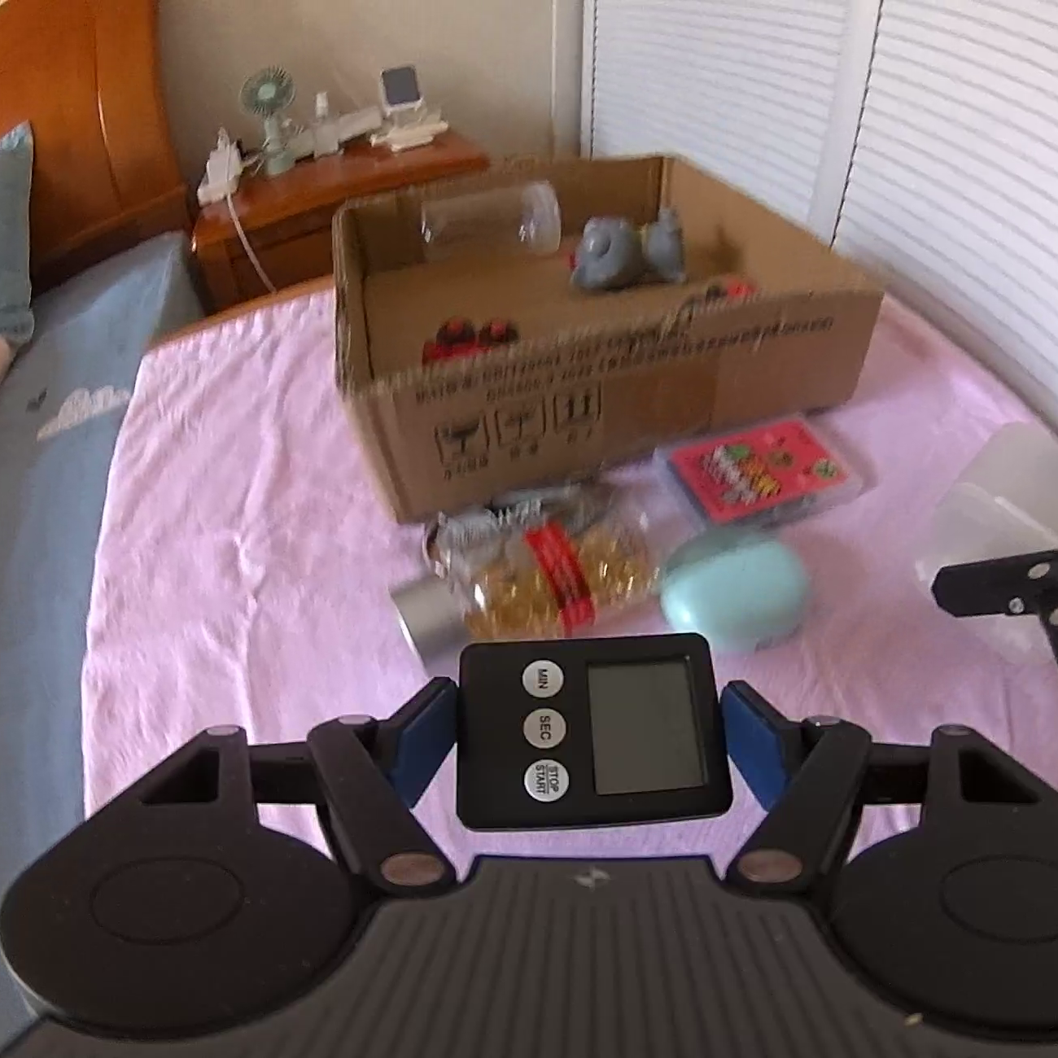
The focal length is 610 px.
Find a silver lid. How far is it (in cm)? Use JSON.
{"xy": [433, 622], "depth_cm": 18.7}
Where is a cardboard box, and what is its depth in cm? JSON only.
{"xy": [605, 376], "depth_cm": 23.5}
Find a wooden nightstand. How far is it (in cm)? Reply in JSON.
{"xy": [288, 211], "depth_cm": 70.8}
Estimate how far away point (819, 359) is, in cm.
27.4
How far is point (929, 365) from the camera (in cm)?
35.0
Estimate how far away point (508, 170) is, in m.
0.368
